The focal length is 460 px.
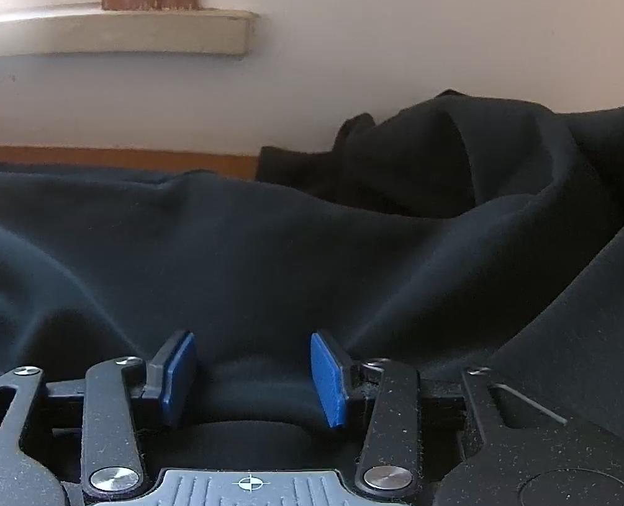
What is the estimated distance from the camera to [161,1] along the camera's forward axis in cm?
28.6

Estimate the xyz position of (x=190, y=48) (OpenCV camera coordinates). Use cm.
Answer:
(-8.3, -14.4, 29.4)

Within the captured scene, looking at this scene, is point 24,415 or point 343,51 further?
point 343,51

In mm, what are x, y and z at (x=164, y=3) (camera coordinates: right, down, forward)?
(-102, -181, 286)

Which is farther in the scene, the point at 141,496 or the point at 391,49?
the point at 391,49

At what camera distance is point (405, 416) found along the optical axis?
0.242 ft

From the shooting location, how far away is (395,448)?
6.5cm

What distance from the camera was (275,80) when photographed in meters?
0.315

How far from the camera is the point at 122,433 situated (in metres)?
0.064

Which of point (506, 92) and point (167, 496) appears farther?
point (506, 92)

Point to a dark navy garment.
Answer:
[131, 266]

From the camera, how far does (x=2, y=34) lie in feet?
0.929

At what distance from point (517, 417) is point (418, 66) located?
0.284 metres

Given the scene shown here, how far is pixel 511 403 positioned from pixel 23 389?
0.093m

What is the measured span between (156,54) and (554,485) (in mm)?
336

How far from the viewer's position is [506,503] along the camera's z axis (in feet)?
0.169

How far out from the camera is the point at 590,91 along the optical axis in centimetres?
30.3

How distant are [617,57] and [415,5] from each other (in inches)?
6.94
